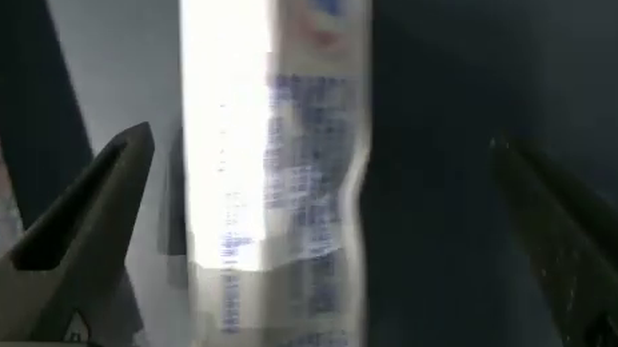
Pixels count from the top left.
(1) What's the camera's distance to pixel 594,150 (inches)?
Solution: Roughly 6.8 inches.
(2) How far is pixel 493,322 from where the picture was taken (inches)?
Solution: Roughly 6.7 inches.
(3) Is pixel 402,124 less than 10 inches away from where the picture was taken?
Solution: Yes.
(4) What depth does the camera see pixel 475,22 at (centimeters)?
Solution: Roughly 16.2 centimeters.
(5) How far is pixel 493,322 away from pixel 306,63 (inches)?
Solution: Roughly 5.3 inches.
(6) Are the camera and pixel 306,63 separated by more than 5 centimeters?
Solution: Yes.
